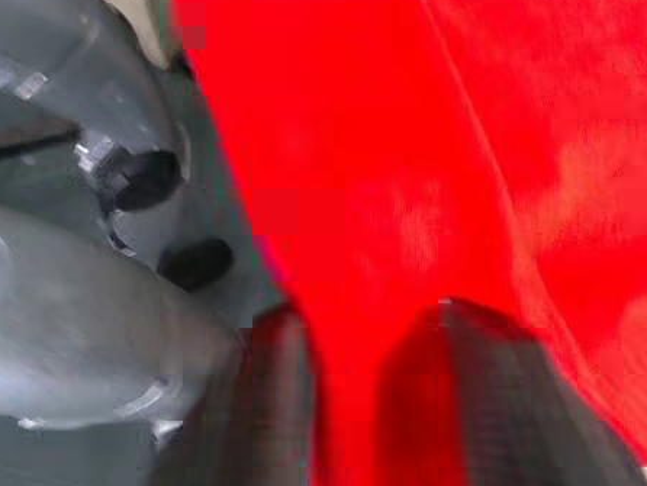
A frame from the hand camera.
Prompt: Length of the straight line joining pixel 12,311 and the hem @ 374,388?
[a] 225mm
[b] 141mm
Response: [a] 225mm

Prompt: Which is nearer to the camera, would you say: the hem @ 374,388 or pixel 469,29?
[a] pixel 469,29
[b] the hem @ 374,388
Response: [b] the hem @ 374,388

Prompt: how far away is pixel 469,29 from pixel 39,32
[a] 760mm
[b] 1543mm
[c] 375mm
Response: [c] 375mm

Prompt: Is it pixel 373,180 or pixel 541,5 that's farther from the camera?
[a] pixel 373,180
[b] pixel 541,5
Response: [b] pixel 541,5

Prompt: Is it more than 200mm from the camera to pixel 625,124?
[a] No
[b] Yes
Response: [a] No

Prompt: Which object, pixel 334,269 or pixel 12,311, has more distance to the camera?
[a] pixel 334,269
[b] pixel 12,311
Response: [b] pixel 12,311

